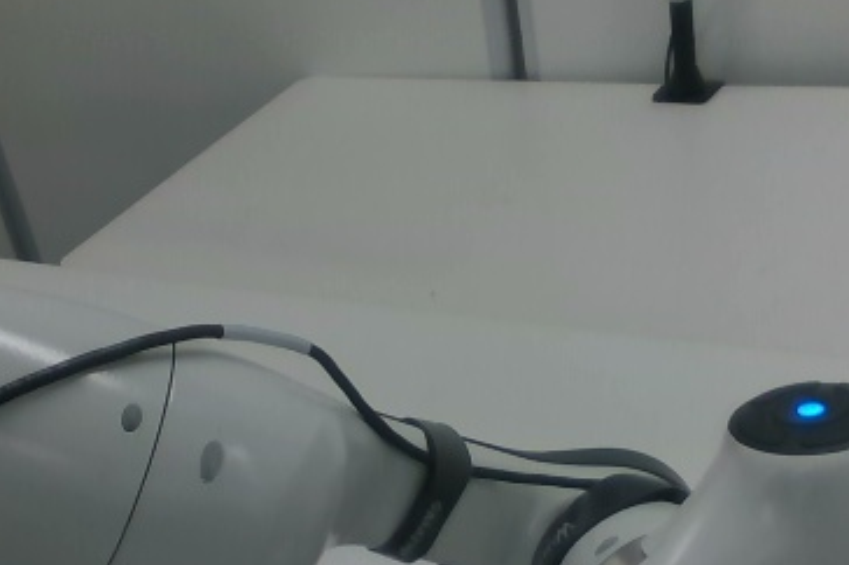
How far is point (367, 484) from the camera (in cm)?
61.8
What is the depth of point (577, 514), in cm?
65.5
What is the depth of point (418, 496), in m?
0.643
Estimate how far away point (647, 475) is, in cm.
67.5
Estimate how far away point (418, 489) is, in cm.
64.2
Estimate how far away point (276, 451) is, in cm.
50.6
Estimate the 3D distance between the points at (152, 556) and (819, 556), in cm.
27.1
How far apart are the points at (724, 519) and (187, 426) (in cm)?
23.0
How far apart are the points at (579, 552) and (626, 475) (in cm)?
5.7
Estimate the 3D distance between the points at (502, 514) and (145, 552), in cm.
22.3
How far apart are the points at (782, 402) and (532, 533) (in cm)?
13.4
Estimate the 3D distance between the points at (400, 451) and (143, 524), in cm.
17.0
